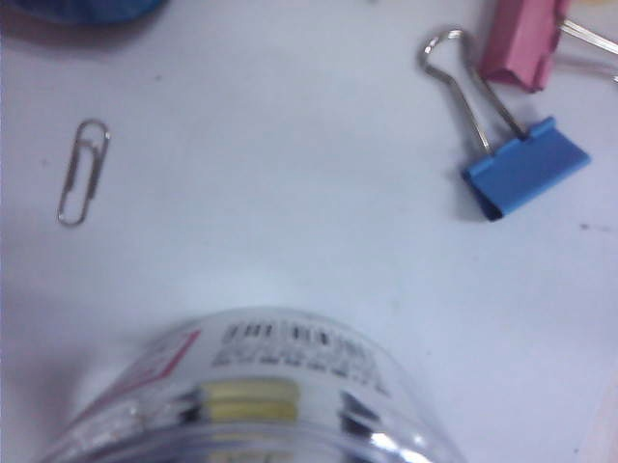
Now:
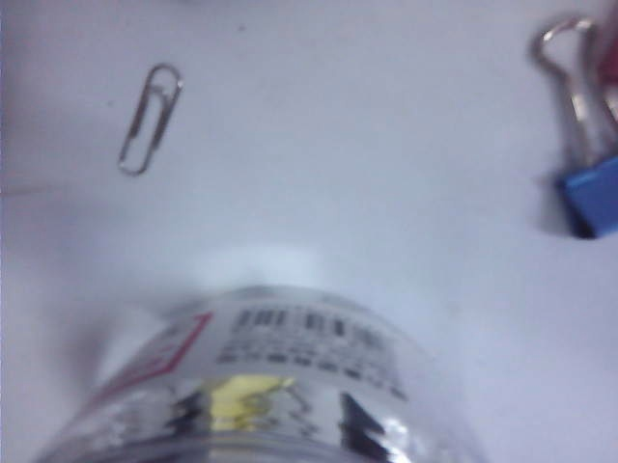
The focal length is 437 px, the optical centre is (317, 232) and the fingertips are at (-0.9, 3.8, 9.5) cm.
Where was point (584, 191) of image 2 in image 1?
[486, 177]
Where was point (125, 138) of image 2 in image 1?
[61, 192]
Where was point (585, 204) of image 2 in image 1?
[489, 188]
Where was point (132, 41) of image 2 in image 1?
[58, 104]
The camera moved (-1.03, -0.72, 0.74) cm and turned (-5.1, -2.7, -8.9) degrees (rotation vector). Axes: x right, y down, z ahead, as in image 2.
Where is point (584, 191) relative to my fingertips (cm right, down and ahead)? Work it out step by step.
Same point in image 1: (486, 177)
Lens distortion: small
With the camera's turn undone = (486, 177) rotated by (5.1, 2.7, 8.9) degrees = (522, 165)
Disparity in x = 522 - 584 = -62 px
Pixels from centre = 522 - 317 = 205 px
Depth = (focal length · move right - pixels from centre · move ahead) / disparity = (437 · (-1.03) - 205 · 0.74) / (-62) = (-450.11 - 151.7) / (-62) = -601.81 / (-62) = 9.7 cm
Right of the camera = (x - centre x) · depth / focal length = (584 - 317) · 9.7 / 437 = 5.9 cm
Down from the camera = (y - centre y) · depth / focal length = (191 - 232) · 9.7 / 437 = -0.9 cm
From the fingertips = (right, down, depth) - fingertips = (5.9, -0.9, 9.7) - (-0.9, 3.8, 9.5) = (6.8, -4.7, 0.2) cm
Would closing now pinch that exact spot? no
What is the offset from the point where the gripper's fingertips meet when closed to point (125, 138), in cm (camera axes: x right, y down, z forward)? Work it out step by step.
Same point in image 1: (61, 192)
Lens distortion: small
With the camera's turn undone = (61, 192) rotated by (5.1, 2.7, 8.9) degrees = (96, 117)
Disparity in x = 96 - 125 = -29 px
Pixels from centre = 96 - 317 = -221 px
Depth = (focal length · move right - pixels from centre · move ahead) / disparity = (437 · (-1.03) - (-221) · 0.74) / (-29) = (-450.11 - (-163.54)) / (-29) = -286.57 / (-29) = 9.9 cm
Right of the camera = (x - centre x) · depth / focal length = (125 - 317) · 9.9 / 437 = -4.3 cm
Down from the camera = (y - centre y) · depth / focal length = (138 - 232) · 9.9 / 437 = -2.1 cm
From the fingertips = (right, down, depth) - fingertips = (-4.3, -2.1, 9.9) - (-0.9, 3.8, 9.5) = (-3.4, -5.9, 0.4) cm
Would closing now pinch that exact spot? no
